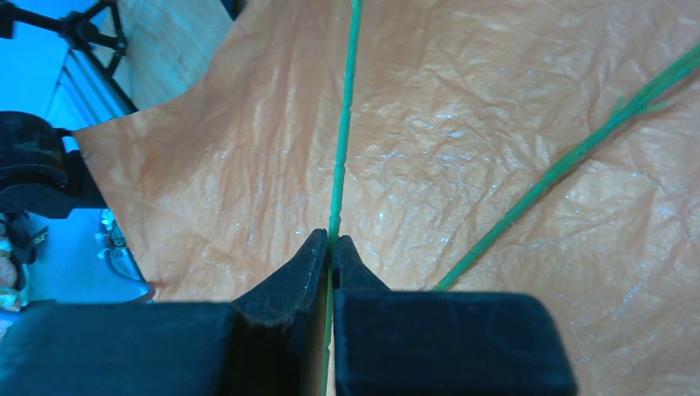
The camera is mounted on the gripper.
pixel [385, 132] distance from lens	24.6 cm.
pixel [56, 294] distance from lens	53.3 cm.
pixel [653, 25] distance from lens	17.2 cm.
